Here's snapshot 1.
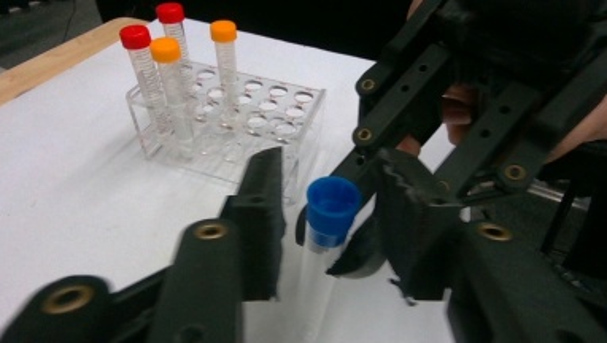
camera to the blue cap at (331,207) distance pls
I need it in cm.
approximately 11.0 centimeters

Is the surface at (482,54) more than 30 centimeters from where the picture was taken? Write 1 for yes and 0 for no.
0

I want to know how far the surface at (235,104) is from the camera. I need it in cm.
approximately 29.5 centimeters

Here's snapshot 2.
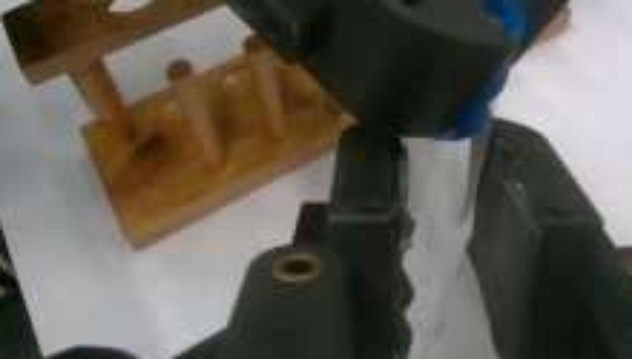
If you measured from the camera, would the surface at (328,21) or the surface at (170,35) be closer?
the surface at (328,21)

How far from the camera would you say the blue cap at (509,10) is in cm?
approximately 7.5 centimeters

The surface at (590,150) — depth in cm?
approximately 27.2 centimeters

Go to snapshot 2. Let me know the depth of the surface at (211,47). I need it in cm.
approximately 33.9 centimeters

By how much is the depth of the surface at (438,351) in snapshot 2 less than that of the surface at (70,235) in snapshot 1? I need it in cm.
3.7 centimeters

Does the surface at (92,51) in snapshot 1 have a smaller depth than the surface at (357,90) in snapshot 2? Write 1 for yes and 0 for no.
0

